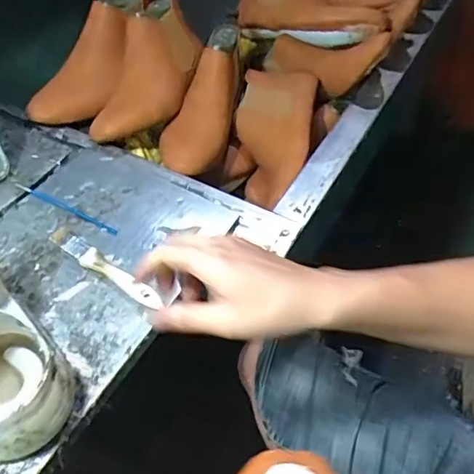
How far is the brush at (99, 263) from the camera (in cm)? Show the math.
Edges: (52, 232), (161, 307)
Physical size across the view ≈ 14.0 cm
Size in pixels = √((161 − 52)² + (307 − 232)²) = 132 px
Focal length ≈ 490 px
Depth = focal length × physical size / size in pixels = 490 × 14.0 / 132 = 52.0 cm
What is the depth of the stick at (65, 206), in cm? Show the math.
Edges: (15, 182), (117, 232)
Physical size across the view ≈ 13.4 cm
Size in pixels = √((117 − 15)² + (232 − 182)²) = 114 px
Depth = focal length × physical size / size in pixels = 490 × 13.4 / 114 = 57.6 cm
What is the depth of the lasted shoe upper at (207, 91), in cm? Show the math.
Edges: (236, 26), (165, 167)
Physical size across the view ≈ 23.3 cm
Size in pixels = √((236 − 165)² + (167 − 26)²) = 158 px
Depth = focal length × physical size / size in pixels = 490 × 23.3 / 158 = 72.3 cm
